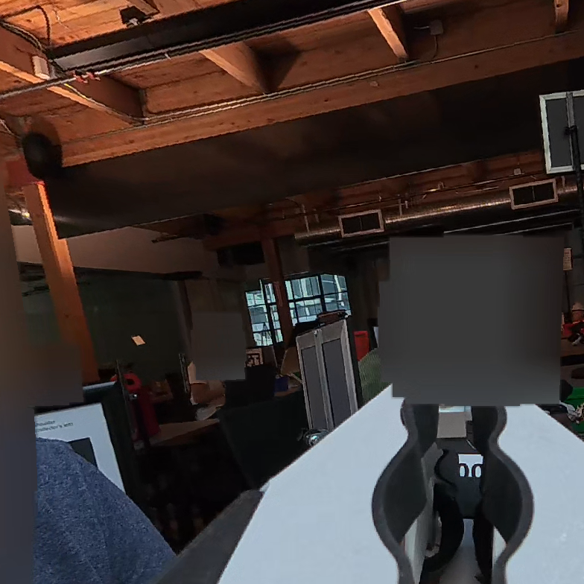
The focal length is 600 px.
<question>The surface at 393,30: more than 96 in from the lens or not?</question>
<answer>Yes</answer>
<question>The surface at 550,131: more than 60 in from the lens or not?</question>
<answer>Yes</answer>
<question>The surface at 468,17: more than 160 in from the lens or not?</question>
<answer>Yes</answer>
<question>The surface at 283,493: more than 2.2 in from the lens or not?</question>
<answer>Yes</answer>
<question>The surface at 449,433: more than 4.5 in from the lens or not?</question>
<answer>Yes</answer>
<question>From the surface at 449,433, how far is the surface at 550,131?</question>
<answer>About 252.9 cm.</answer>
